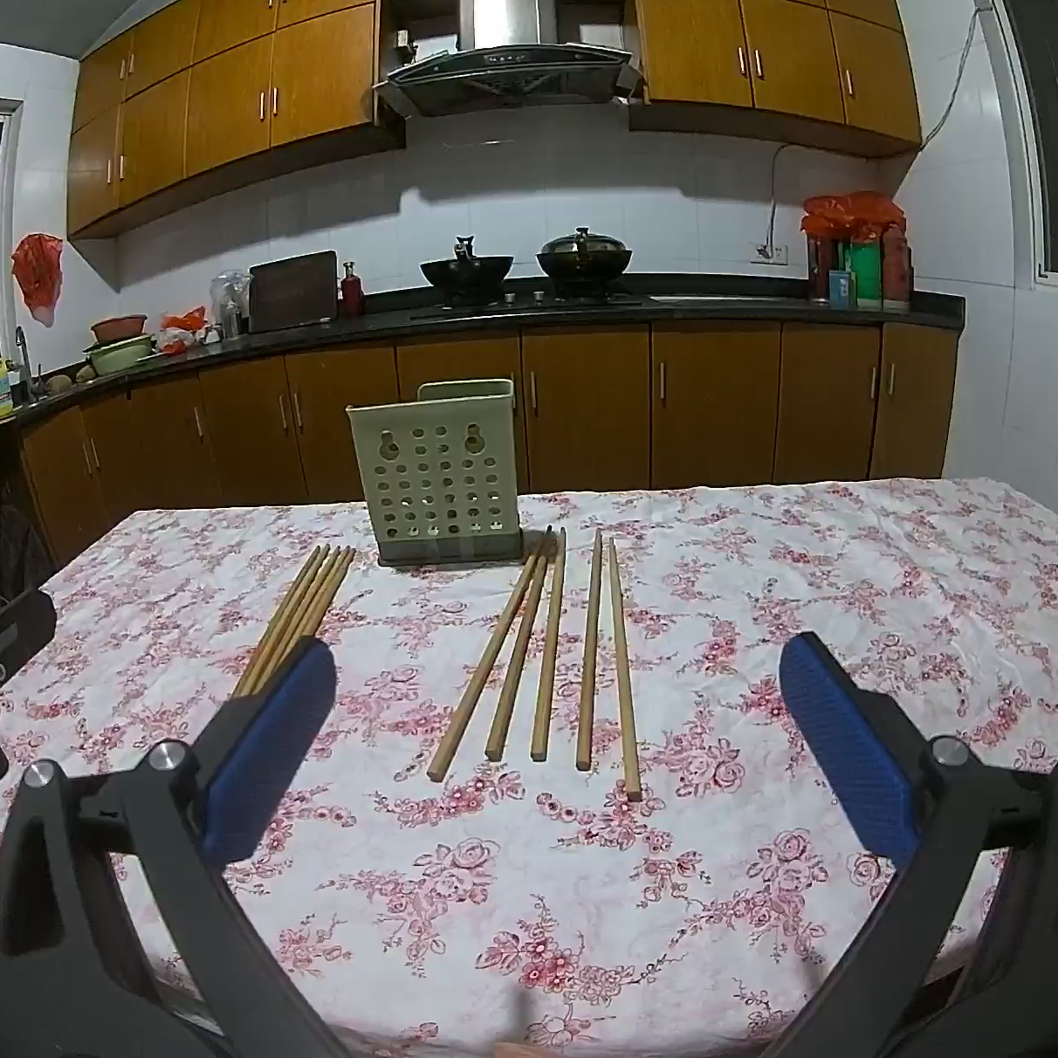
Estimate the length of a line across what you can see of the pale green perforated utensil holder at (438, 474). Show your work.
True span ≈ 13.2 cm
Opposite edges: (361, 478), (516, 469)
Apparent span = √((516 - 361)² + (478 - 469)²) = 155 px
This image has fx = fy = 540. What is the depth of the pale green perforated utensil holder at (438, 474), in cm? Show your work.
Depth = focal length · true span / apparent span = 540 · 13.2 / 155 = 46.0 cm
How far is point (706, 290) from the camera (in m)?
2.016
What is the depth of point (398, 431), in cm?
41.4
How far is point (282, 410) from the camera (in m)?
1.601
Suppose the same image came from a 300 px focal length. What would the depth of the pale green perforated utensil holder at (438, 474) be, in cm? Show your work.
Depth = focal length · true span / apparent span = 300 · 13.2 / 155 = 25.5 cm
